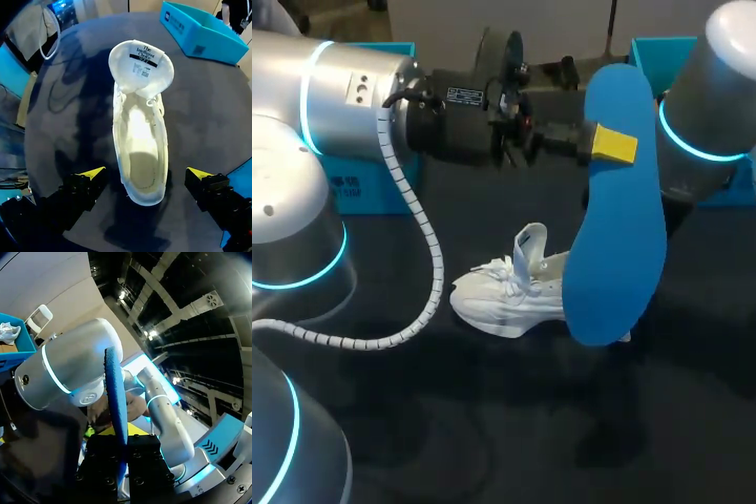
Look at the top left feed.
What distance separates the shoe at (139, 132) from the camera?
0.231 m.
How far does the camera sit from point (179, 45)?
0.304 m.
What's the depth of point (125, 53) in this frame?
0.106 m.
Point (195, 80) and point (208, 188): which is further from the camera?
Point (195, 80).
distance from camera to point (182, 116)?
0.241 m.
